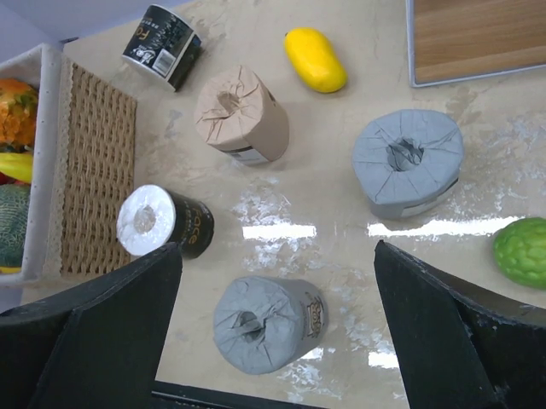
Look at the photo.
If the green fruit @ (520, 243) should be pushed toward the yellow fruit @ (311, 54), do the fingers go on its right or left side in the camera image? Right.
If a bug swapped left and right in a detector, which object would it wrongly call the left one, the green fruit @ (520, 243) or the grey roll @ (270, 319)? The green fruit.
